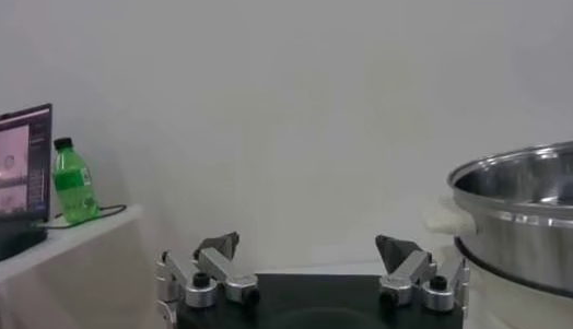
What's the front-to-back distance from the point at (424, 81) to the point at (230, 165), relative to the camera? Answer: approximately 15.5 centimetres
Next: the point at (290, 28) or the point at (133, 251), which is closer to the camera? Answer: the point at (290, 28)
camera to the point at (291, 119) distance pls Answer: approximately 75.7 centimetres
Can you measure the point at (230, 165) to the point at (341, 120)? Answer: approximately 27.3 centimetres
